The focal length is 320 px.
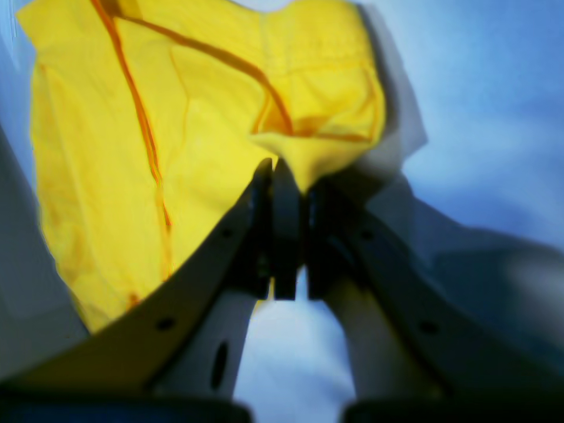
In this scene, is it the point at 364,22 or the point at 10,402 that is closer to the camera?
the point at 10,402

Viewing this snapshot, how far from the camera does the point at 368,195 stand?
0.310 ft

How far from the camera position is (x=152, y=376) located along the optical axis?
1.87 inches

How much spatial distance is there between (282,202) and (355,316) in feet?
0.118

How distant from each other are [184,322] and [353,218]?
49 millimetres

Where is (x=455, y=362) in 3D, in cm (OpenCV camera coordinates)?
(2.7, 2.3, 4.9)

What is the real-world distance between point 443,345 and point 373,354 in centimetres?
2.0

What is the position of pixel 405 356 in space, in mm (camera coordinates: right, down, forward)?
(21, 25, 54)

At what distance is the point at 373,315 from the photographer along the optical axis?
66 millimetres

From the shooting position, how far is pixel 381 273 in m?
0.069

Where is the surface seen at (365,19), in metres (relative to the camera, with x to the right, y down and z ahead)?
(0.022, -0.050, 0.083)

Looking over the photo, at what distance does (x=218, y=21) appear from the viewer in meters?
0.121

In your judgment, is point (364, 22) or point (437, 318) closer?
point (437, 318)

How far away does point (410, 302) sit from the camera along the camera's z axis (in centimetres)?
6.1

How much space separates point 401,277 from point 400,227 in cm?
2.9

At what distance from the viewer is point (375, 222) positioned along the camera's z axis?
0.282 ft

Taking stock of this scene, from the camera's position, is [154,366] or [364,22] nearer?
[154,366]

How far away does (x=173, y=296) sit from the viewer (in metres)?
0.065

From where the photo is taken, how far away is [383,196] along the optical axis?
0.093 metres

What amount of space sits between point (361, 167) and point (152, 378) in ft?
0.232

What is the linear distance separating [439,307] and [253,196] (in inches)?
2.23
